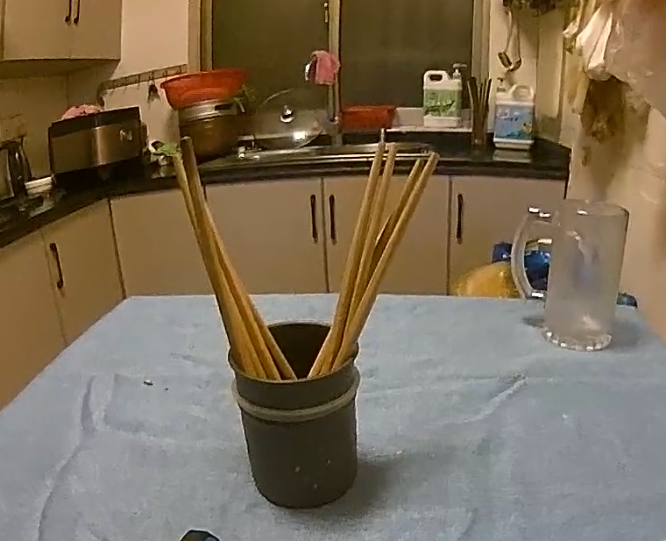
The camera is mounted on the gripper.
ok so the surface at <161, 530> and the surface at <122, 4>, which one is further away from the camera in this shot
Answer in a sentence.
Measured from the camera, the farther of the surface at <161, 530> and the surface at <122, 4> is the surface at <122, 4>.
How far does the camera sit from the surface at <31, 484>? Answer in a sentence.
The surface at <31, 484> sits 363 mm from the camera.
distance from camera to the surface at <527, 425>? Answer in a sentence.
The surface at <527, 425> lies at roughly 400 mm from the camera.
Depth reading at the surface at <542, 478>? Answer in a sentence.
Along the camera's viewing axis, the surface at <542, 478> is 336 mm out.
What depth would a depth sensor at the camera report for the surface at <414, 17>? Answer in a sentence.
Measured from the camera, the surface at <414, 17> is 1963 mm away.
Judging from the image, how far is the surface at <527, 425> from the surface at <122, 4>? Answer in a sentence.
The surface at <122, 4> lies at a distance from the surface at <527, 425> of about 2314 mm.
